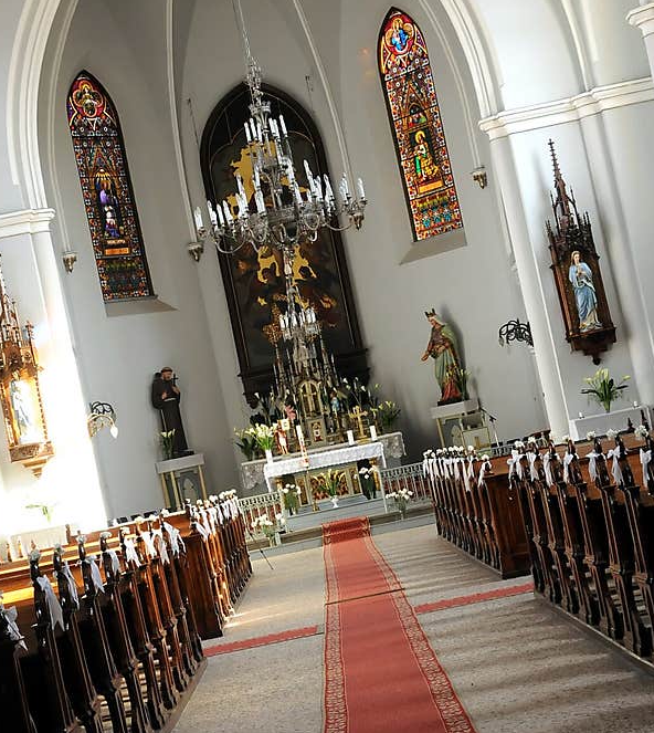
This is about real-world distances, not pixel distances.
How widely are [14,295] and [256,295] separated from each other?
708 centimetres

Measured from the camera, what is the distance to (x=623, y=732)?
5085 mm

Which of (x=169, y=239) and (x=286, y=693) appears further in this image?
(x=169, y=239)

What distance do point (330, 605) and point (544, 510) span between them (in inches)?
113

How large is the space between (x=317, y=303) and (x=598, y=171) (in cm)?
804

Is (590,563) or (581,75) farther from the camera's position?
(581,75)

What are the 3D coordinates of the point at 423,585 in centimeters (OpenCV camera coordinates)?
(78, 177, 1082)

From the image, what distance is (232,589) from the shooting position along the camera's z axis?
12798 mm

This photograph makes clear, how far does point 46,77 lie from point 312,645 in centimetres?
1371

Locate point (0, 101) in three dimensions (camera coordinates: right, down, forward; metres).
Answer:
(-4.29, -3.48, 17.16)

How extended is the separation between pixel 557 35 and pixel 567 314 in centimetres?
355

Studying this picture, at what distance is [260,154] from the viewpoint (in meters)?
14.5

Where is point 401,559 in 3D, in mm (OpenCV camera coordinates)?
(738, 1914, 13235)

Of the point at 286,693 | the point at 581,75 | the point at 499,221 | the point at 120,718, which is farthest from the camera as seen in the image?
the point at 499,221

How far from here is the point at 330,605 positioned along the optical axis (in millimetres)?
10588

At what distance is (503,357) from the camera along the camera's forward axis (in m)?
21.1

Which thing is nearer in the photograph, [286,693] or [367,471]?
[286,693]

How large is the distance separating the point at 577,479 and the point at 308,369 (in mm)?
14188

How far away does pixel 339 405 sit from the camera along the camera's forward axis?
21.6 metres

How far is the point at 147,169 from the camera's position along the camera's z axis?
23.4m

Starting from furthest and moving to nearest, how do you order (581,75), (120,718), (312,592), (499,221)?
1. (499,221)
2. (581,75)
3. (312,592)
4. (120,718)

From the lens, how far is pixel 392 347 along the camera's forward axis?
2309 centimetres

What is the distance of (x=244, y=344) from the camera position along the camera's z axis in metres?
23.6
